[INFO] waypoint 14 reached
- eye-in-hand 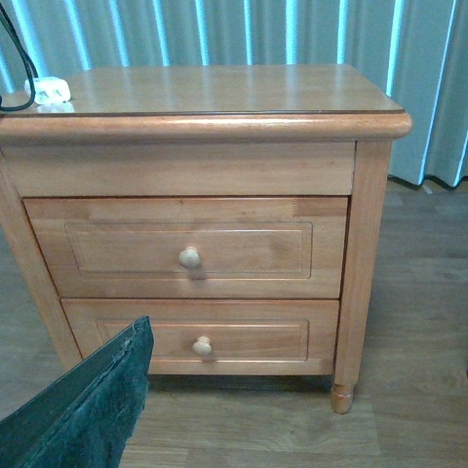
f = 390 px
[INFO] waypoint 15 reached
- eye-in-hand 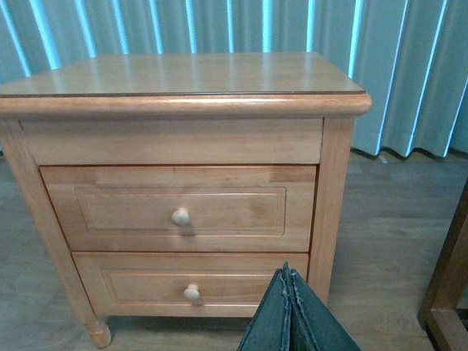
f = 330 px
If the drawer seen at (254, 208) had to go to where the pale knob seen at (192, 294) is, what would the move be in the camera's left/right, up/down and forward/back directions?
Left 10 centimetres / down 14 centimetres / forward 7 centimetres.
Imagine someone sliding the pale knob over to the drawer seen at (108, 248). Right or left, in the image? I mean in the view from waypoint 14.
Left.
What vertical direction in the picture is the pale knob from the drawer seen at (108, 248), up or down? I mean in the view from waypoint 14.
Down.
